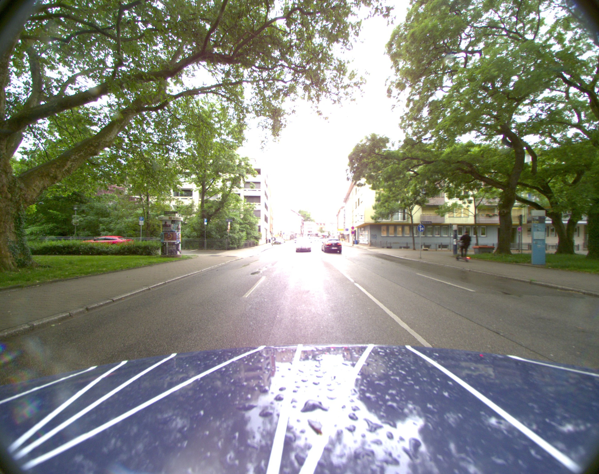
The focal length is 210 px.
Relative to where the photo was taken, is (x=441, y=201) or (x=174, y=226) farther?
(x=441, y=201)

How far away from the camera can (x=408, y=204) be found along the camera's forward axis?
22.5 metres

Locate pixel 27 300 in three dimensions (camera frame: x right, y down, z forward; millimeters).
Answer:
(-7008, 1558, 5402)

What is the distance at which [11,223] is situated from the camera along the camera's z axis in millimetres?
7022

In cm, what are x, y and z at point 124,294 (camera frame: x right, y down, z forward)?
(-524, 164, 626)

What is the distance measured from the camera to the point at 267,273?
10.1 m

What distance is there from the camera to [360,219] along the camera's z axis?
111ft

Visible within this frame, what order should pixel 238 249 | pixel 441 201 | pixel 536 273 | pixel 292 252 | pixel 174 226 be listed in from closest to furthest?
pixel 536 273
pixel 174 226
pixel 292 252
pixel 238 249
pixel 441 201

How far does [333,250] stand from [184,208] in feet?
86.8

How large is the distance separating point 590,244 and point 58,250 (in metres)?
34.5

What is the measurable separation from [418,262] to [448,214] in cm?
2492

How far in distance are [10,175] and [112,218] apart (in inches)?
872

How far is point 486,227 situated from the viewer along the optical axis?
116ft

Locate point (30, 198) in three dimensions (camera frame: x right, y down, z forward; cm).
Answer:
(-968, -147, 753)

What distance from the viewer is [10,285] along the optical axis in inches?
239

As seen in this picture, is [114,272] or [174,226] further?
[174,226]

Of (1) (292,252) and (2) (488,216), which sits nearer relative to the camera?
(1) (292,252)

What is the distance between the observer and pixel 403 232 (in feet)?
114

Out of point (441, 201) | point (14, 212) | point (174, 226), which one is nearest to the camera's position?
point (14, 212)

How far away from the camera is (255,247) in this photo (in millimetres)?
30376

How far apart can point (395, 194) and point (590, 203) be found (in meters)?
12.0

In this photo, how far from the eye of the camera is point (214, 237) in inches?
1033

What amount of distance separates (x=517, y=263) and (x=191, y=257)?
21.0 metres
